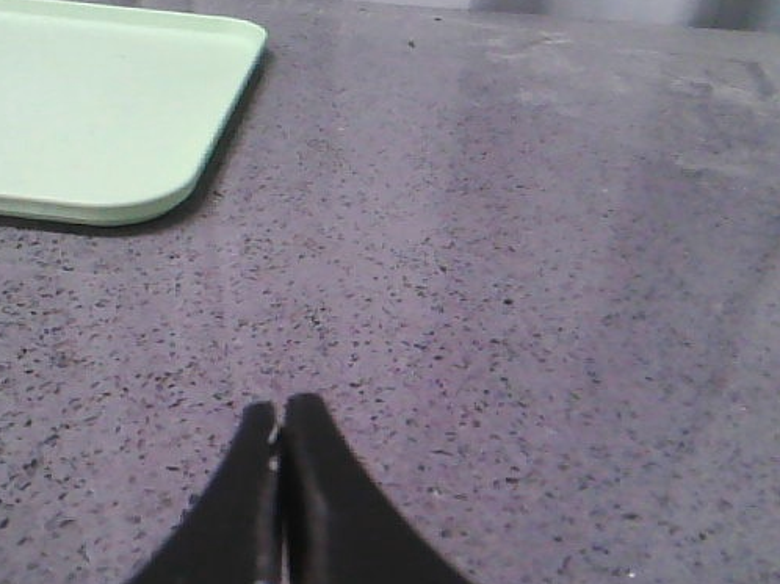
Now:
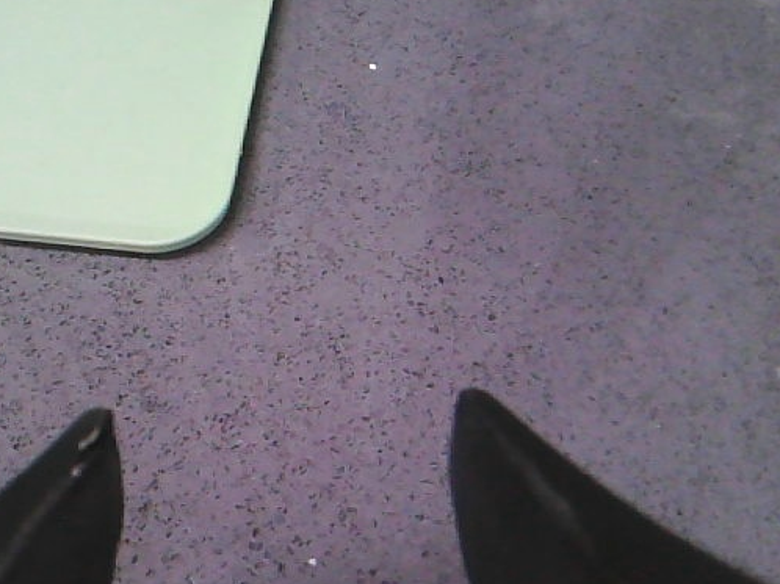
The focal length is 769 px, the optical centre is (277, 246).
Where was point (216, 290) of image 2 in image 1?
[168, 264]
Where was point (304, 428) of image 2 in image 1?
[271, 390]
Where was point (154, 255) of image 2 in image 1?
[94, 230]
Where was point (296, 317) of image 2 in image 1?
[266, 290]
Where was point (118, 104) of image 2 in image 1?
[78, 124]
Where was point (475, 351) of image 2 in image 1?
[491, 330]
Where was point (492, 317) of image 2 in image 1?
[509, 301]
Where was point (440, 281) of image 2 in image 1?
[442, 269]
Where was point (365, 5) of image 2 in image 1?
[347, 84]
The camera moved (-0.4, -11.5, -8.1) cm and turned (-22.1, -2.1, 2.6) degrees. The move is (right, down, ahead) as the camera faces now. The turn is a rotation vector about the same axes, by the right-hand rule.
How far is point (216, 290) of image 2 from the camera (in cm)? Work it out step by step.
In image 1: (168, 264)
Lens distortion: small
Corrected for the turn = (168, 264) rotated by (22.1, 2.1, -2.6) degrees = (184, -40)
Disparity in y = -40 − 290 = -330 px
Pixels from centre = -40 − 246 = -286 px
Depth = (focal length × move down − pixels from centre × move ahead) / disparity = (769 × (-11.5) − (-286) × (-8.1)) / (-330) = (-8843.5 − 2316.6) / (-330) = -11160.1 / (-330) = 33.8 cm
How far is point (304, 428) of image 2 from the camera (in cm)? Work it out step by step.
In image 1: (271, 390)
Lens distortion: small
Corrected for the turn = (271, 390) rotated by (22.1, 2.1, -2.6) degrees = (299, 89)
Disparity in y = 89 − 428 = -339 px
Pixels from centre = 89 − 246 = -157 px
Depth = (focal length × move down − pixels from centre × move ahead) / disparity = (769 × (-11.5) − (-157) × (-8.1)) / (-339) = (-8843.5 − 1271.7) / (-339) = -10115.2 / (-339) = 29.8 cm
